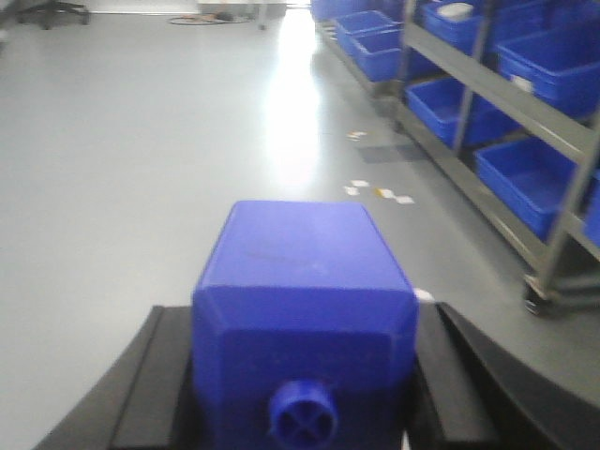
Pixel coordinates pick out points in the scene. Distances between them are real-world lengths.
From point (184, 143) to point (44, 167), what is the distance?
2.123 feet

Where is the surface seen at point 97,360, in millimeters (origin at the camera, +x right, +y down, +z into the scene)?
(-567, 426, 1313)

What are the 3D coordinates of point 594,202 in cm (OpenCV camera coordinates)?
(80.6, -1.6, 127.8)

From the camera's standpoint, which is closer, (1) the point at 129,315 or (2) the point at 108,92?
(1) the point at 129,315

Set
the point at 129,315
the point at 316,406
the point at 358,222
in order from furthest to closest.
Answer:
the point at 129,315, the point at 358,222, the point at 316,406

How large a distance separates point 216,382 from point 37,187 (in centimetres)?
225.7

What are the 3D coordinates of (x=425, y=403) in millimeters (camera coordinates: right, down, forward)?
(22, 35, 83)

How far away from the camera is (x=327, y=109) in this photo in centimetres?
283.7

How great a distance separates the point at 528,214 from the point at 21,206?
1943mm

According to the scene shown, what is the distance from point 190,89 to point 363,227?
309.3 cm

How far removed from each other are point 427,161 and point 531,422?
2.37 metres

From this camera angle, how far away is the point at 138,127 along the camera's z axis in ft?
8.32

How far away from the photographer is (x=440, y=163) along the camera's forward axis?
215.2 centimetres

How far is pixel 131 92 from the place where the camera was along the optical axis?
9.699ft

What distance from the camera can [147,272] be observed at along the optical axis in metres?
1.61

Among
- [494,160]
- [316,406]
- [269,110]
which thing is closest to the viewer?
[316,406]

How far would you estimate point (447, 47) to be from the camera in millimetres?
2021

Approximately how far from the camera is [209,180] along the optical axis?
2120 millimetres

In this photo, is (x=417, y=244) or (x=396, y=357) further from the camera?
(x=417, y=244)

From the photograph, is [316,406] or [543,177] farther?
[543,177]

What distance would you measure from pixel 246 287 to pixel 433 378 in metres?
0.04

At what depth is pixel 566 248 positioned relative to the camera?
1.42 meters

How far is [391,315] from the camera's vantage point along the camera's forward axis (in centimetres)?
8.3
